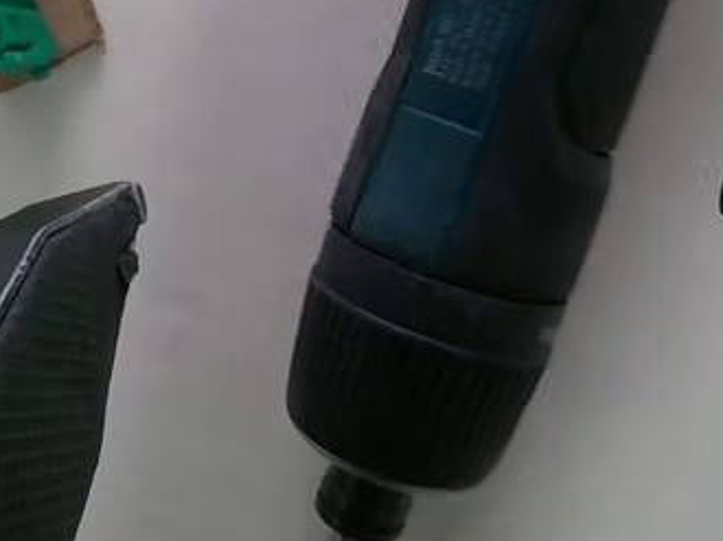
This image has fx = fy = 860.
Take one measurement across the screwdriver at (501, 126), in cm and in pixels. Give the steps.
Actual span: about 3.5 cm
Endpoints: (377, 81), (609, 165)
Apparent span = sqrt((609 - 377)^2 + (165 - 81)^2) = 247 px
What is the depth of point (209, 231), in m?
0.152
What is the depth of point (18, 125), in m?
0.160
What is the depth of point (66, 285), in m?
0.080
